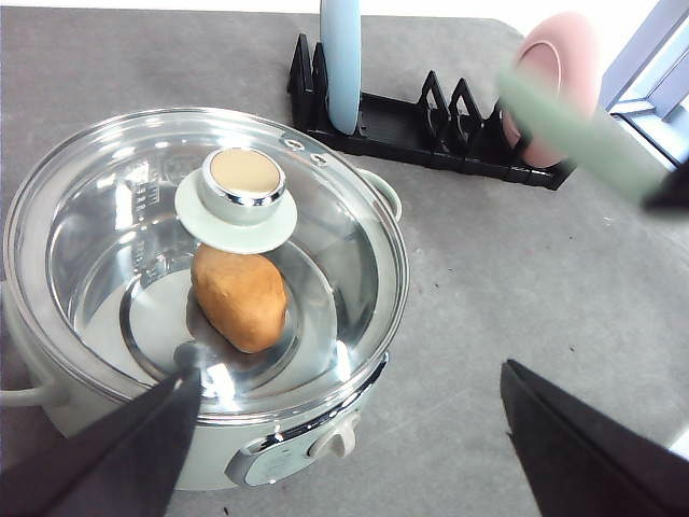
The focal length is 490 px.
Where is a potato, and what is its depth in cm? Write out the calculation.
Position in the image: (240, 288)
Edge pixels: (196, 293), (284, 310)
Apparent size = √((284 − 196)² + (310 − 293)²) = 90 px
True size ≈ 6.6 cm
Distance from the camera = focal length × true size / apparent size = 490 × 6.6 / 90 = 35.9 cm
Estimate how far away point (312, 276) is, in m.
0.434
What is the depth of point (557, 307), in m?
0.586
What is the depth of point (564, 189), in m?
0.757
